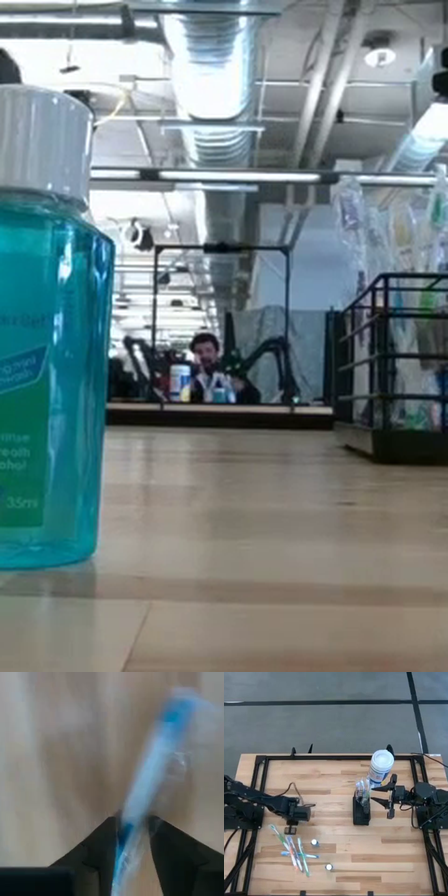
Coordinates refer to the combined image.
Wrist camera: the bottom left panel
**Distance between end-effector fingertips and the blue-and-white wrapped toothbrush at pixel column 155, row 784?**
2.5 centimeters

